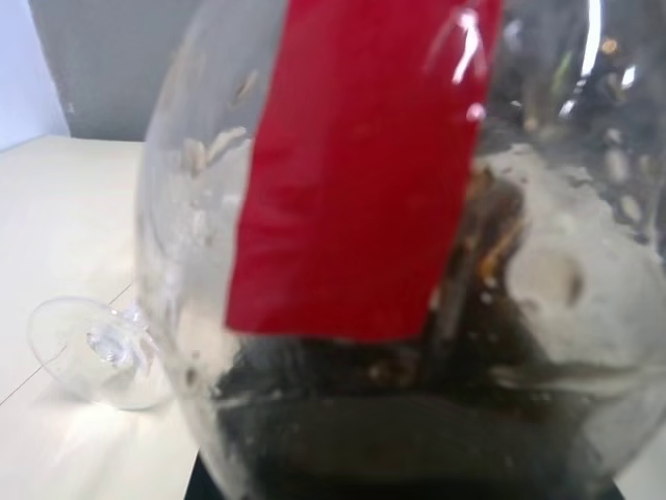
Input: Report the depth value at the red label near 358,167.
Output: 4.2 inches
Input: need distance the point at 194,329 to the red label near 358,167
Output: 4.1 inches
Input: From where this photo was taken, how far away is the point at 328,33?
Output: 4.9 inches
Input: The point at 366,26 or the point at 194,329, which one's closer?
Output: the point at 366,26
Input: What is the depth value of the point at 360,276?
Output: 4.0 inches
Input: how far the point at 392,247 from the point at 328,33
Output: 2.7 inches
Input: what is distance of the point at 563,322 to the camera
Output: 4.8 inches
